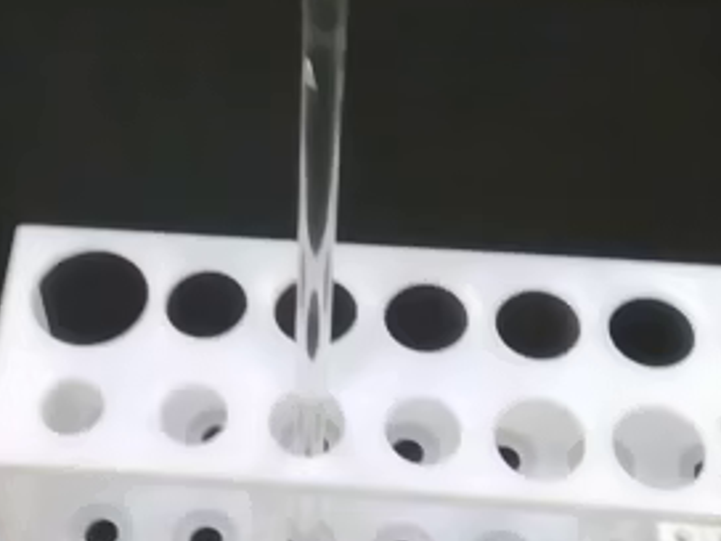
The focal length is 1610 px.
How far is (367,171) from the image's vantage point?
0.55 metres

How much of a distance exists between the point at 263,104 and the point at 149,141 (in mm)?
43

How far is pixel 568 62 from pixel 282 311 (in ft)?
0.66

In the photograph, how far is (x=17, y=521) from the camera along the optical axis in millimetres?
421

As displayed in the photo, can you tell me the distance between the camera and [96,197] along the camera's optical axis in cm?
54.0

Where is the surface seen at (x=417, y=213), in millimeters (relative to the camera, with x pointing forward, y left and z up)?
(542, -19, 19)

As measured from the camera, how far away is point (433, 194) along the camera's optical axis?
1.792 feet

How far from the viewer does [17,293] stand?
41.9 centimetres

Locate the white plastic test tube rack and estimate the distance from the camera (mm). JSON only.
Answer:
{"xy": [441, 494], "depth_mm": 394}

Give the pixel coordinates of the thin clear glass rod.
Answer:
(314, 179)

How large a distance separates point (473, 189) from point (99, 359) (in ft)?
0.59

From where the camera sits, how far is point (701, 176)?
0.55 metres

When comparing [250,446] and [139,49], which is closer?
[250,446]

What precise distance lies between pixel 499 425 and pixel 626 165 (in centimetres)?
17.0

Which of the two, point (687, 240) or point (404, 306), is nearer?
point (404, 306)

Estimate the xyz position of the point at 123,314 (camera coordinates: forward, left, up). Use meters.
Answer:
(0.426, 0.062, -0.012)

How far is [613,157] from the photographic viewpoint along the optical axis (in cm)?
55.8

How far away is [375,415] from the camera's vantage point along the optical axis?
405mm

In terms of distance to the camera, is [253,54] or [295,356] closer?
[295,356]
